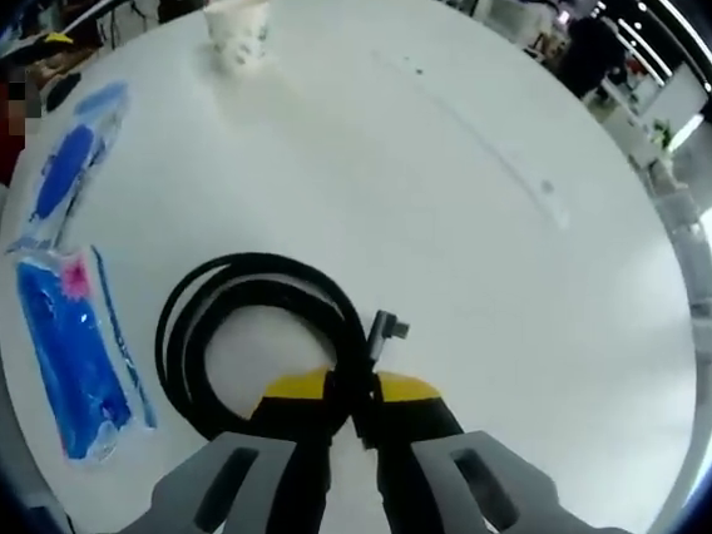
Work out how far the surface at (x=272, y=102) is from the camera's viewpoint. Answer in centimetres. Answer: 19.0 cm.
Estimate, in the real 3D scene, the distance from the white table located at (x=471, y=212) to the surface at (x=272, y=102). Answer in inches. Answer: 7.4 in.
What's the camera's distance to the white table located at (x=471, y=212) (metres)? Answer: 0.181 m.
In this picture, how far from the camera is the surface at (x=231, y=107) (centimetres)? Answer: 18.2 cm.
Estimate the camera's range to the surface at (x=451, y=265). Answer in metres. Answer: 0.163 m.
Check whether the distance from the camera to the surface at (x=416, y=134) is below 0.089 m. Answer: No.
